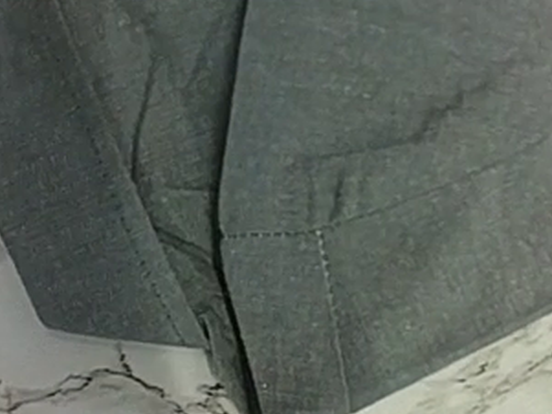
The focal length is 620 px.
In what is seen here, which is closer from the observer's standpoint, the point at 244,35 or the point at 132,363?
the point at 244,35

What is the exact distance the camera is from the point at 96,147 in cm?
15.5

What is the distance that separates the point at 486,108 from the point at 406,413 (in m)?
0.102

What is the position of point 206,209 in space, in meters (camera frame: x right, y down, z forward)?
(-0.018, 0.001, 0.161)

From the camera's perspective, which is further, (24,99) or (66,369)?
(66,369)

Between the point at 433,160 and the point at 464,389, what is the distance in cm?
8.4

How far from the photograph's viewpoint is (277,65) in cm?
15.7

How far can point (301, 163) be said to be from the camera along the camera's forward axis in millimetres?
162

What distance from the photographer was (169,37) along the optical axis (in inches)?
6.10

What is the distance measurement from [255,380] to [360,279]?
41mm

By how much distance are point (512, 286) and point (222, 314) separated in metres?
0.082

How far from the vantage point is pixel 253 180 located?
16.1cm

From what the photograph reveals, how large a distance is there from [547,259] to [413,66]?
2.71 inches

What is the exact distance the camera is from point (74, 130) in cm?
15.3

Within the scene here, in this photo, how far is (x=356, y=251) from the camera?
0.165m

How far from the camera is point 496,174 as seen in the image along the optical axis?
0.167 meters

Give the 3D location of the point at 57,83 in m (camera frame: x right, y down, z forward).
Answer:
(-0.056, -0.030, 0.150)

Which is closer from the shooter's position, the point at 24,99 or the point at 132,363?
the point at 24,99

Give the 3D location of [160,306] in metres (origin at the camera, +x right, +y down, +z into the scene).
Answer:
(-0.032, 0.027, 0.165)

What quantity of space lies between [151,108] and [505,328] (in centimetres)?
11.6

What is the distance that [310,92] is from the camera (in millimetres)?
160
